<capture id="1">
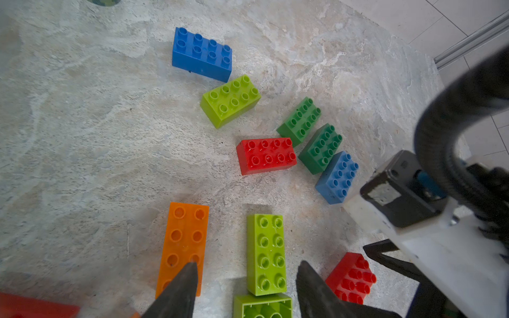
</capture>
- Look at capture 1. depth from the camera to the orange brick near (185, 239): 0.134m.
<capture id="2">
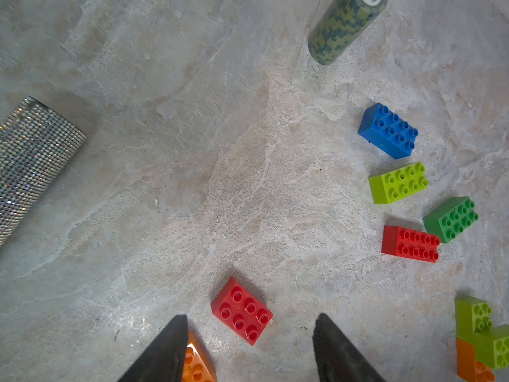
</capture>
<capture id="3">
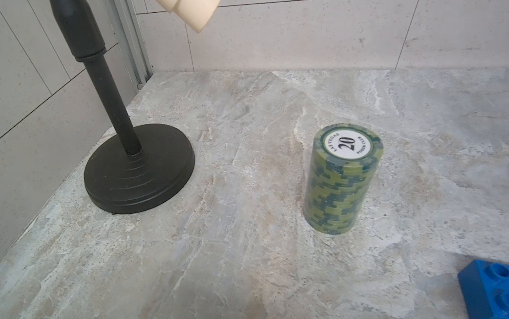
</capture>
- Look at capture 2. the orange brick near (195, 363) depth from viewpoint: 0.168m.
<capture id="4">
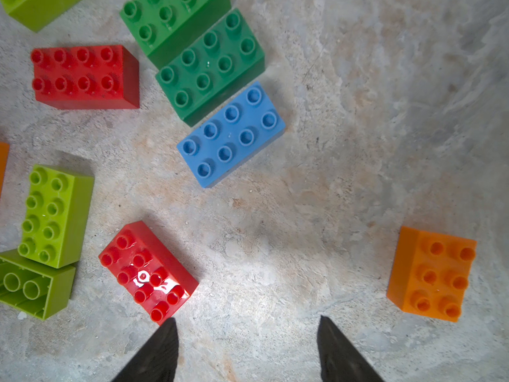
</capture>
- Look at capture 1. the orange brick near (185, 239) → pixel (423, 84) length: 0.664m.
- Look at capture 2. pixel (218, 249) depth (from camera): 0.197m.
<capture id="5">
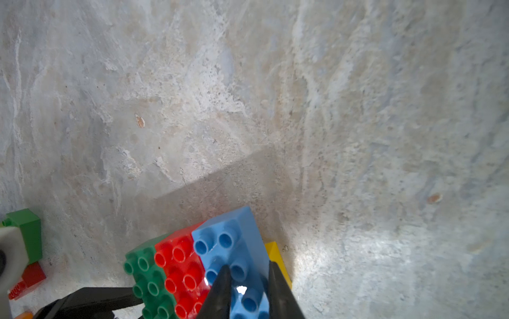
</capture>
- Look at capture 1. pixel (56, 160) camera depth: 0.133m.
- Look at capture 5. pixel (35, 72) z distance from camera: 0.199m.
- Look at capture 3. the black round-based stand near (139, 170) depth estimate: 0.238m.
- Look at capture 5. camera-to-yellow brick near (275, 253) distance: 0.121m.
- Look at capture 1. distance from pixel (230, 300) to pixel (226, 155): 0.123m.
